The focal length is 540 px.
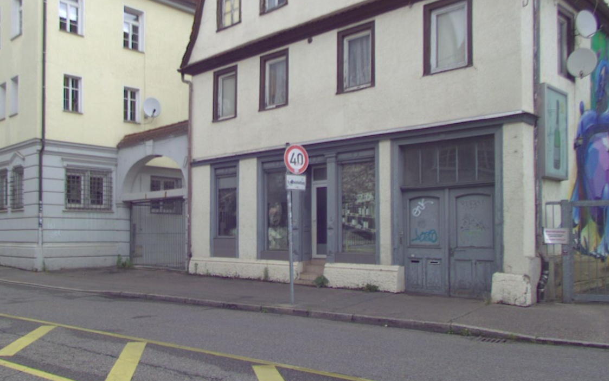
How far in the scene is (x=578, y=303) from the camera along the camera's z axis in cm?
1130

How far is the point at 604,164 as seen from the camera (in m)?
15.2

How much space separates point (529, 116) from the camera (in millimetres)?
11453

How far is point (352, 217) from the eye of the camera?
13879 mm

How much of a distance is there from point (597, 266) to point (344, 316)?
7.59m

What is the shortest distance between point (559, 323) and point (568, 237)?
266 cm

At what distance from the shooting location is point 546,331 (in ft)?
28.9

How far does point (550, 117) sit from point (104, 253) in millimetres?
15014

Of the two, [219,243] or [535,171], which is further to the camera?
[219,243]

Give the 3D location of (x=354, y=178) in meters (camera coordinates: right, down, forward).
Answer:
(1.20, -0.29, 13.90)

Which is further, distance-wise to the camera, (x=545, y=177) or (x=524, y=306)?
(x=545, y=177)

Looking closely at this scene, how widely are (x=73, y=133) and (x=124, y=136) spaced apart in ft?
7.01

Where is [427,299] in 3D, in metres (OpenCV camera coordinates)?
(2.53, 2.23, 11.81)

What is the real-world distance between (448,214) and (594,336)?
4.30m

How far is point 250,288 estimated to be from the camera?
13676mm

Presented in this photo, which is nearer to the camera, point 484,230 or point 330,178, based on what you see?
point 484,230

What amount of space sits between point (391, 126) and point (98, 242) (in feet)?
39.7

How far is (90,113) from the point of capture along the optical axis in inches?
763

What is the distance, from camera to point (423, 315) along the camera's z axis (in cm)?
971

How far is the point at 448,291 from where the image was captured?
1226 centimetres

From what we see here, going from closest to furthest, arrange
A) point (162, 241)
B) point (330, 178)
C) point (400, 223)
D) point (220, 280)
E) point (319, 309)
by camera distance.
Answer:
point (319, 309) < point (400, 223) < point (330, 178) < point (220, 280) < point (162, 241)

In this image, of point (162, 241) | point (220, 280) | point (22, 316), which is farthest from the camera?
point (162, 241)

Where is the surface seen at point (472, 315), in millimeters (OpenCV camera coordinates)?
(2913, 2142, 10034)
